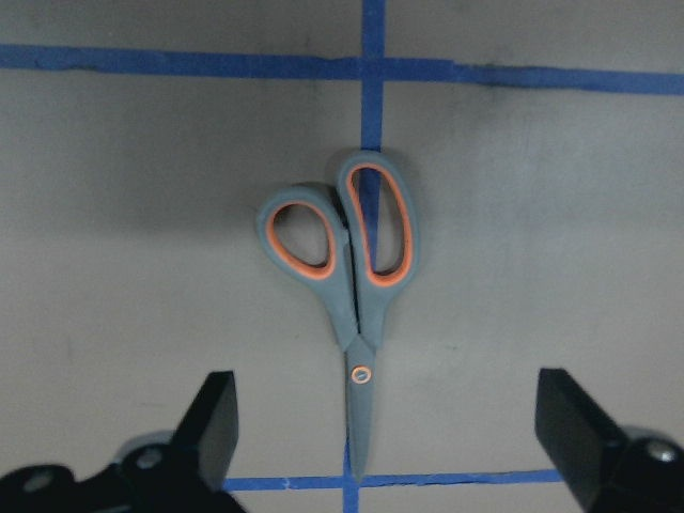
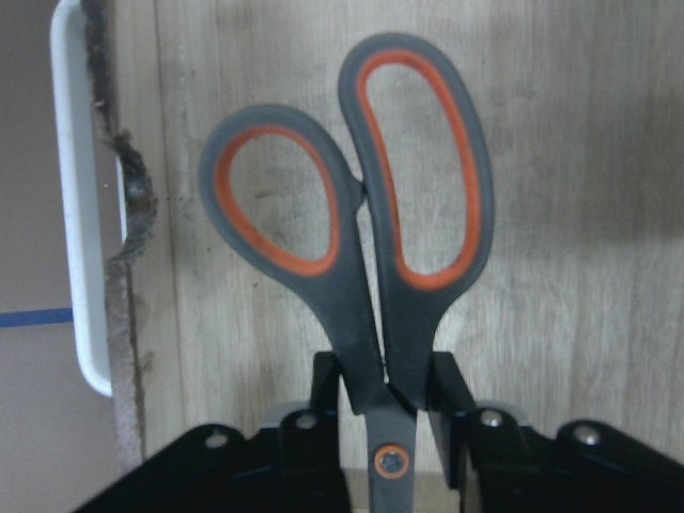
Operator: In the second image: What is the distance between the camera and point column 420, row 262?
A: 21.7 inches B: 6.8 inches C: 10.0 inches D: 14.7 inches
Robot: C: 10.0 inches
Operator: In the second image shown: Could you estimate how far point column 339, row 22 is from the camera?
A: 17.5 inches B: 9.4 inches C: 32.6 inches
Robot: B: 9.4 inches
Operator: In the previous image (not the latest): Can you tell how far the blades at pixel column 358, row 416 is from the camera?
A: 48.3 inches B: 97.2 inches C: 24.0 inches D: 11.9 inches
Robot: D: 11.9 inches
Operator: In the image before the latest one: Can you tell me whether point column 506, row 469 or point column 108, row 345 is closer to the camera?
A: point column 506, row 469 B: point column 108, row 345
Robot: B: point column 108, row 345
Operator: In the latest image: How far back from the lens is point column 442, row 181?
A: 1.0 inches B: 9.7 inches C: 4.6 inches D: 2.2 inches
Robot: B: 9.7 inches
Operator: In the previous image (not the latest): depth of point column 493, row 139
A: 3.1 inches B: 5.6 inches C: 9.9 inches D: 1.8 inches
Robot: C: 9.9 inches
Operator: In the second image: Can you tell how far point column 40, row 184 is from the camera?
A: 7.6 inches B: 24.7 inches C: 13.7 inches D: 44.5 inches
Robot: C: 13.7 inches
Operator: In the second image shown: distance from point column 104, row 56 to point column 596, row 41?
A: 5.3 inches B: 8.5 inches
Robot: B: 8.5 inches
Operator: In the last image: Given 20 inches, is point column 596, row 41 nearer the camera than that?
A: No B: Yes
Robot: B: Yes
